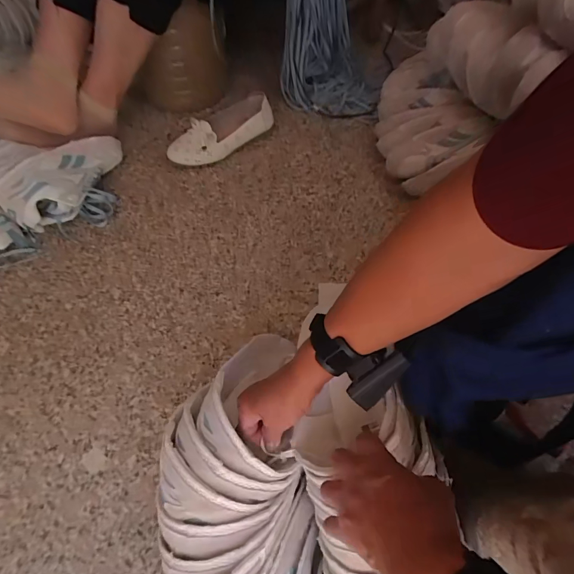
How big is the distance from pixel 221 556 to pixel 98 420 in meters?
0.298

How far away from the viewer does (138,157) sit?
2.729ft

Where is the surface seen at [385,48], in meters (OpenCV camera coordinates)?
(0.248, -0.594, 0.952)

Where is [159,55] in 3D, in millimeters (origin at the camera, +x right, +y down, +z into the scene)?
(-246, -447, 755)

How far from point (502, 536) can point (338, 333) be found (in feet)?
0.763

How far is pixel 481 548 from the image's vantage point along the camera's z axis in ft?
1.189

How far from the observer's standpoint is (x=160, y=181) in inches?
31.22

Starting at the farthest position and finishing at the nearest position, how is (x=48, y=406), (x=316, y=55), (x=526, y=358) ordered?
(x=316, y=55), (x=48, y=406), (x=526, y=358)

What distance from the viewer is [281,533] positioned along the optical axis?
39.2 centimetres

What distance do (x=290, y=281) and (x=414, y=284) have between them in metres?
0.396

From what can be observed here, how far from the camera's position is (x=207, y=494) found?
1.236 feet

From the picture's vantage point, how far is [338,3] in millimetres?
777

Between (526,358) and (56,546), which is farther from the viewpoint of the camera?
(56,546)

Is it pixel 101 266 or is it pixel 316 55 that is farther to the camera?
pixel 316 55

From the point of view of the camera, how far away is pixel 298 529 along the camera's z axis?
42.6 centimetres

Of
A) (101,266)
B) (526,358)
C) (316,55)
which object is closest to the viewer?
(526,358)

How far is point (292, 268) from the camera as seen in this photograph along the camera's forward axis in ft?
2.270

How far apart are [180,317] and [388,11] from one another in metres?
0.884

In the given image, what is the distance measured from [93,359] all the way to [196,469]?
0.320m

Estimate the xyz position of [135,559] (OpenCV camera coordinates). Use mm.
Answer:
(-192, 347, 479)

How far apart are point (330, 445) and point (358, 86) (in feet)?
2.596

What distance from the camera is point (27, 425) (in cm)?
55.8
